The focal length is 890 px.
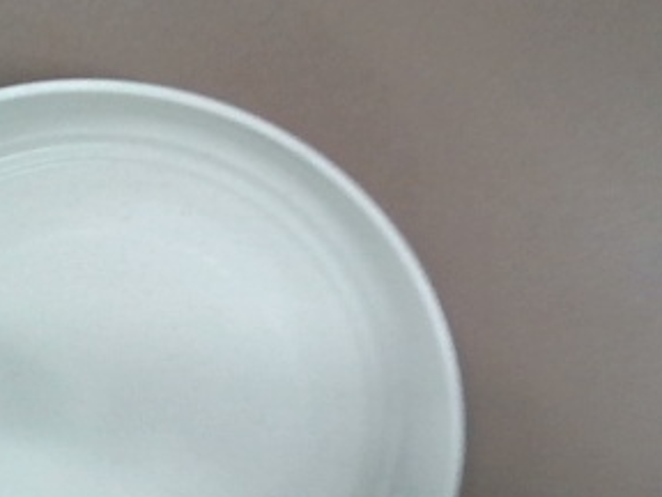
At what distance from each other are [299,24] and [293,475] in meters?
0.129

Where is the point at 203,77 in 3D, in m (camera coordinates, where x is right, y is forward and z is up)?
(-0.036, 0.247, 0.047)

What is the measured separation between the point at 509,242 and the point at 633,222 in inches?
1.55

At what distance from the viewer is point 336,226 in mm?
241

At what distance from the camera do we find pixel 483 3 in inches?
10.14

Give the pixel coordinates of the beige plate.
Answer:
(65,337)

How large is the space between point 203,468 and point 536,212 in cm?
12.4

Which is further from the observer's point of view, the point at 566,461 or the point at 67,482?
the point at 566,461

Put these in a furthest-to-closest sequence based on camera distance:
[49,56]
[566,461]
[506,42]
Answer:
[566,461] > [506,42] > [49,56]

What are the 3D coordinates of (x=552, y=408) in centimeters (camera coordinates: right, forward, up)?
(6.9, 28.0, -5.0)

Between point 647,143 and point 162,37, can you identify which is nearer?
point 162,37

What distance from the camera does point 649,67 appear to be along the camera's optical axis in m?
0.269

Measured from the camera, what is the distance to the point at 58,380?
24.6 cm

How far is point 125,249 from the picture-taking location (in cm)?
24.3

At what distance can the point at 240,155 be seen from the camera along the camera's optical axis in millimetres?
235

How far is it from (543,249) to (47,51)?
0.505 ft

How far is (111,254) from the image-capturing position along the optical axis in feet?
0.795

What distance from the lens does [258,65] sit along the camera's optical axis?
0.818ft
